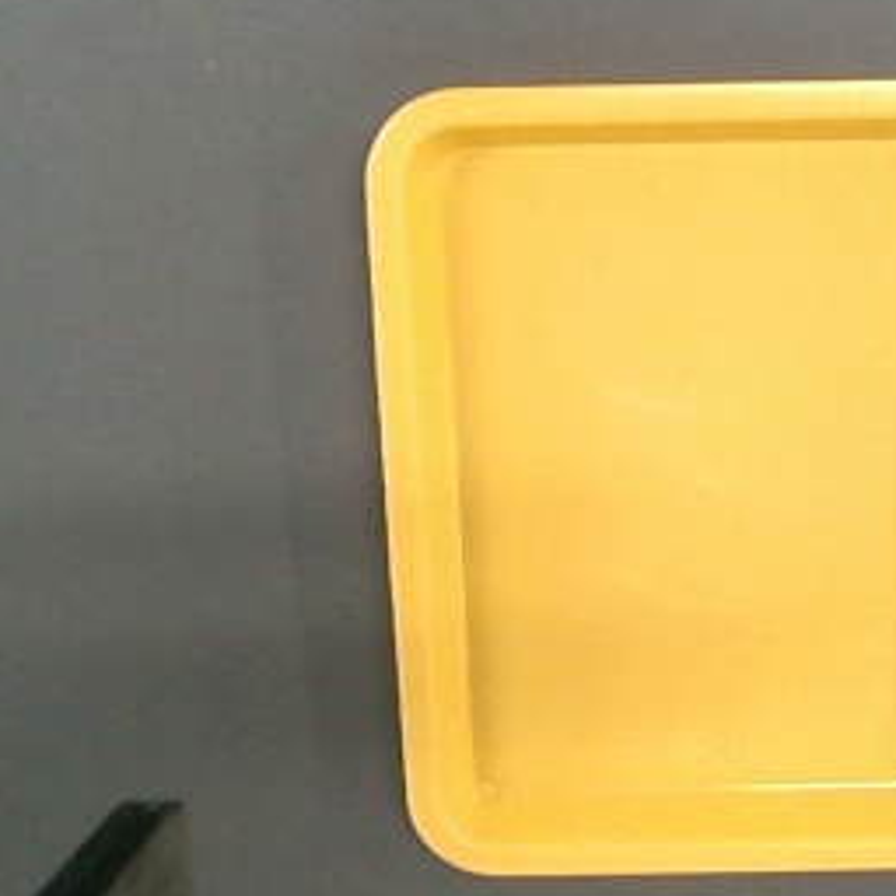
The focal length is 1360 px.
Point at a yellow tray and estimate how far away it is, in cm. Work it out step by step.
Pixel: (715, 334)
Edges: (708, 88), (722, 868)
Span in pixels = √((722 - 708)² + (868 - 88)²) = 780 px
Actual span ≈ 32.9 cm
Distance from the camera = focal length · actual span / span in pixels = 1360 · 32.9 / 780 = 57.4 cm
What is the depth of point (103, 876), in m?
0.130
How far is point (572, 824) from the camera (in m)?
0.592
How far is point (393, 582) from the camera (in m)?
0.560
